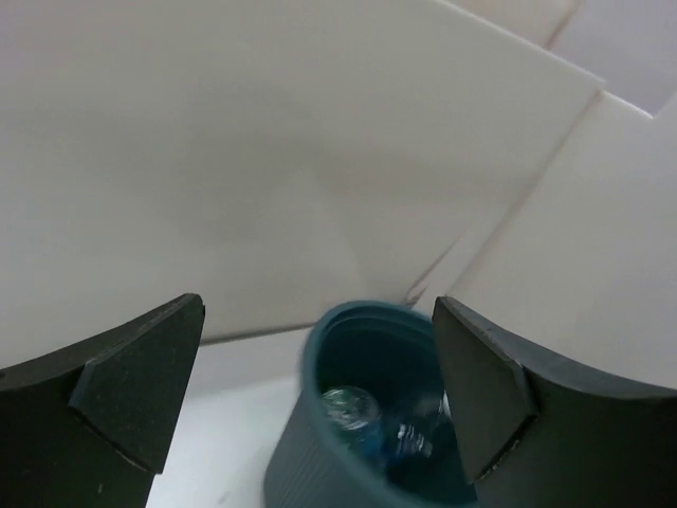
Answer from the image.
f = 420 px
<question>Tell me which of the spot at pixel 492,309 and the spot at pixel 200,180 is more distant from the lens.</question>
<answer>The spot at pixel 492,309.</answer>
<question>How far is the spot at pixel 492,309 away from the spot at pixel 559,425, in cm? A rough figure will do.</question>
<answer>70cm.</answer>
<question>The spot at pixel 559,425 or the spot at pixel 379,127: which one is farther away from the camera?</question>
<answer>The spot at pixel 379,127.</answer>
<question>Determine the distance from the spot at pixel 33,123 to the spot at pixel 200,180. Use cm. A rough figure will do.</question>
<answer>14cm.</answer>
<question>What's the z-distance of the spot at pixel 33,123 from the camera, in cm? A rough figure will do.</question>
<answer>31cm.</answer>
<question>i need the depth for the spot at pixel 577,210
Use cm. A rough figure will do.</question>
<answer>60cm.</answer>
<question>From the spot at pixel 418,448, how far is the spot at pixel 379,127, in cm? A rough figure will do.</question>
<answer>36cm.</answer>
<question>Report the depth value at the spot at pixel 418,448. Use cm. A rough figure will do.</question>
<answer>45cm.</answer>
